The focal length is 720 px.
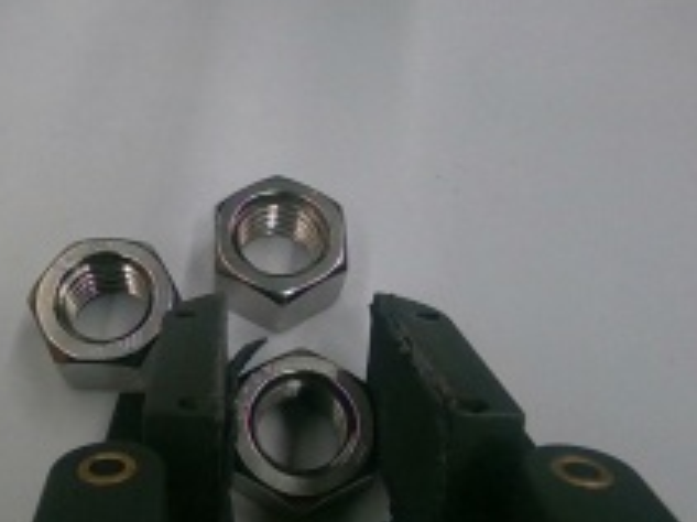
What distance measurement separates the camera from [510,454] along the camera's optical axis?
72 mm

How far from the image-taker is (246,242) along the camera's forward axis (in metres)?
0.12

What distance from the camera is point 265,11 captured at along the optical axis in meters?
0.15

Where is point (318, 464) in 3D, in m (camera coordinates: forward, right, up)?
(0.092, -0.004, -0.026)

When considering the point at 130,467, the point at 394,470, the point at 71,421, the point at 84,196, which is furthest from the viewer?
the point at 84,196

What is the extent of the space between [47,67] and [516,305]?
3.98 inches

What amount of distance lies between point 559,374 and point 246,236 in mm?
56

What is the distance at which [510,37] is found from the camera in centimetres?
16.0

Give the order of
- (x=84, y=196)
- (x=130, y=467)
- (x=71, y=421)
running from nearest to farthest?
(x=130, y=467), (x=71, y=421), (x=84, y=196)

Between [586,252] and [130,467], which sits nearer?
[130,467]

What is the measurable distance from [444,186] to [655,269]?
4.0 centimetres

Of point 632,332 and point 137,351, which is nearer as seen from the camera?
point 137,351

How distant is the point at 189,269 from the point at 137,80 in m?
0.04

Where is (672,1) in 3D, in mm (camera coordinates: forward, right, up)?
(172, 69, 56)

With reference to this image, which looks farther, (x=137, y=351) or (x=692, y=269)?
(x=692, y=269)

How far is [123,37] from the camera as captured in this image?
0.479ft

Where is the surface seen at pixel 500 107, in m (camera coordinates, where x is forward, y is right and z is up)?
(0.150, 0.029, 0.030)

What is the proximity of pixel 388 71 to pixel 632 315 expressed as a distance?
0.216ft

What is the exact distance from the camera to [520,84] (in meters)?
0.15

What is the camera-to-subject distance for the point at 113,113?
0.447ft

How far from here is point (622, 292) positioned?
5.24 inches

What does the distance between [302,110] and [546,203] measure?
0.05 metres

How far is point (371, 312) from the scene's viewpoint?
0.352 feet
